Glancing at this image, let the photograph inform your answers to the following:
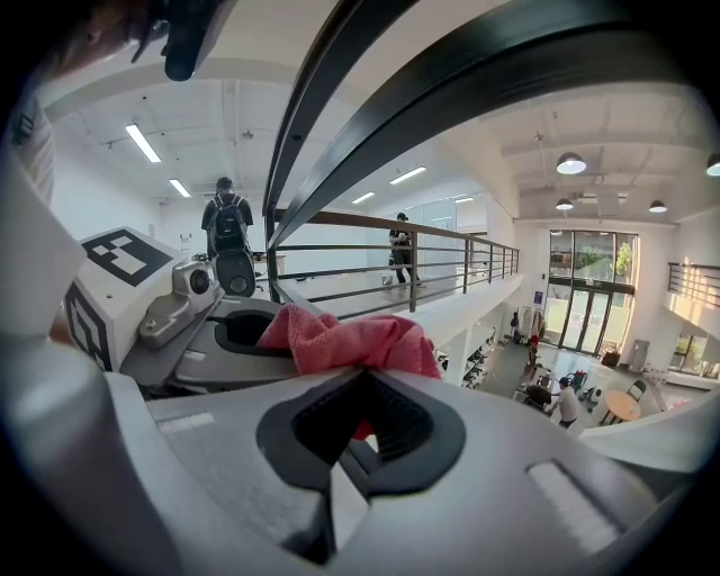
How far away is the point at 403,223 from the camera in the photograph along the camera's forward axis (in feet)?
4.54

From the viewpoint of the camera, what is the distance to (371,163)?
0.388 feet

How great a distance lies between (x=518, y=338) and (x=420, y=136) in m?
7.70

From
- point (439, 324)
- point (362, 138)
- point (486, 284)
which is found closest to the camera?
point (362, 138)

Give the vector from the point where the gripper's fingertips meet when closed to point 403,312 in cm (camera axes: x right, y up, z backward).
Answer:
(37.8, -21.9, -156.2)

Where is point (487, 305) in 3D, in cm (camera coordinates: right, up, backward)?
(202.2, -34.2, -248.0)

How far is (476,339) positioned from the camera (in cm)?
302.4

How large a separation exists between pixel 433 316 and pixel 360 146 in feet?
5.40

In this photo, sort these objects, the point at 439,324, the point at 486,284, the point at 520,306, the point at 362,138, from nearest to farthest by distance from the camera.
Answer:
the point at 362,138, the point at 439,324, the point at 486,284, the point at 520,306

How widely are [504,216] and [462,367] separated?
4.53 meters

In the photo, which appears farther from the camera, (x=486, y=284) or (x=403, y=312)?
(x=486, y=284)

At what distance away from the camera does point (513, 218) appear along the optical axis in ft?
15.21

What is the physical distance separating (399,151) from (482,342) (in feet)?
12.82

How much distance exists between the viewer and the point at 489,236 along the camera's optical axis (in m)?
3.49

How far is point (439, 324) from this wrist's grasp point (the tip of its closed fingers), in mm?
1619

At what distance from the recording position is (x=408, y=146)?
0.358 feet

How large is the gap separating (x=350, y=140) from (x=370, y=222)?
116.7 cm

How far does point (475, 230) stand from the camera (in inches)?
153.61

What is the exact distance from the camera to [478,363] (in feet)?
10.18

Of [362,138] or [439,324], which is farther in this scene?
[439,324]

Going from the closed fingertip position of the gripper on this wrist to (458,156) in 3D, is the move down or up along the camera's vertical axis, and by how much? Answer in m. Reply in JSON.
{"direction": "up", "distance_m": 1.813}

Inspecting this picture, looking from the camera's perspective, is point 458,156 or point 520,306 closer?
point 458,156

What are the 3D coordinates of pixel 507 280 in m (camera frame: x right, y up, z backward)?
(3.666, 0.111, -3.664)

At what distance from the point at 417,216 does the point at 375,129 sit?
225.09 inches

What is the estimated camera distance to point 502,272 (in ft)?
12.16

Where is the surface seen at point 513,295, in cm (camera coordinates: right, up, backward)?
(549.7, -38.7, -518.8)
